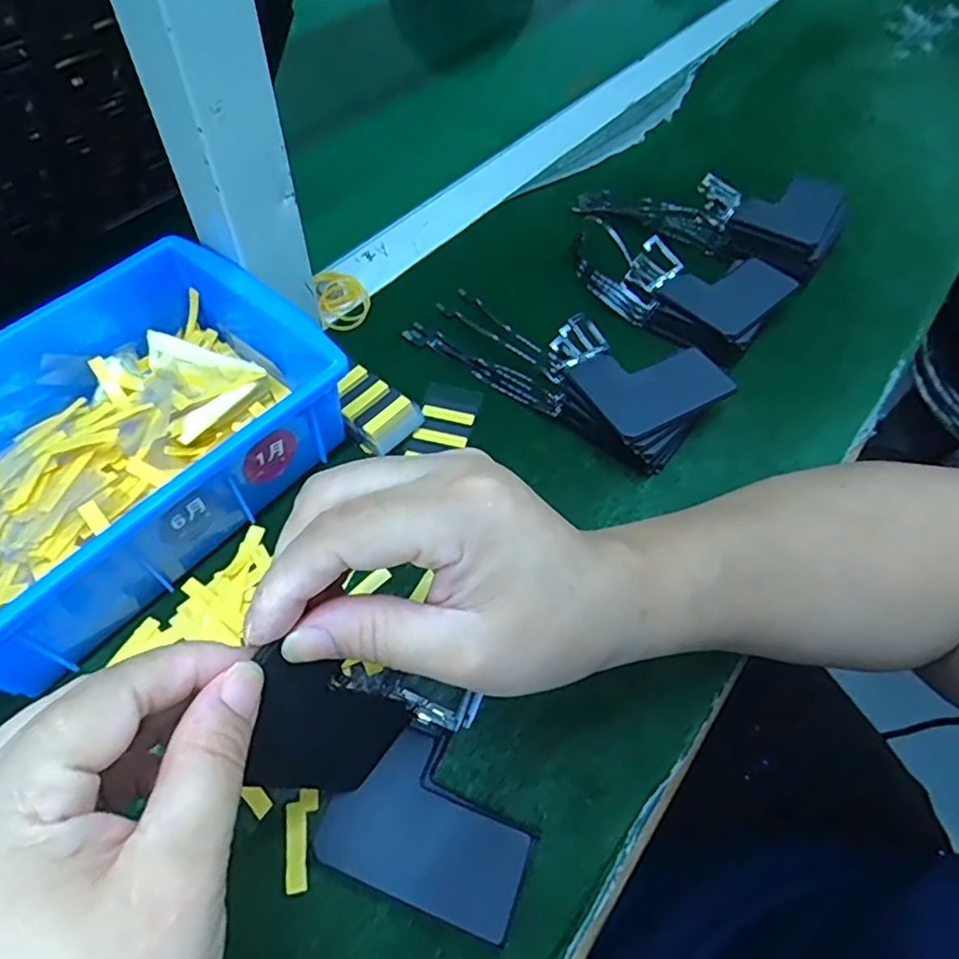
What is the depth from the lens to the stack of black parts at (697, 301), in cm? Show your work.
Edge pixels: (577, 234), (765, 321)
Physical size parallel to the image plane: about 13.3 cm
Apparent size = sqrt((765 - 577)^2 + (321 - 234)^2) = 207 px
Focal length: about 620 px
Distance from the camera = focal length * physical size / apparent size = 620 * 13.3 / 207 = 39.8 cm
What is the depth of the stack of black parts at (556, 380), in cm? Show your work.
Edge pixels: (457, 289), (698, 424)
Physical size parallel to the image plane: about 16.2 cm
Apparent size = sqrt((698 - 457)^2 + (424 - 289)^2) = 276 px
Distance from the camera = focal length * physical size / apparent size = 620 * 16.2 / 276 = 36.4 cm
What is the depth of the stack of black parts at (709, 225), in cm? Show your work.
Edge pixels: (579, 196), (822, 262)
Physical size parallel to the image plane: about 17.9 cm
Apparent size = sqrt((822 - 579)^2 + (262 - 196)^2) = 252 px
Distance from the camera = focal length * physical size / apparent size = 620 * 17.9 / 252 = 44.0 cm
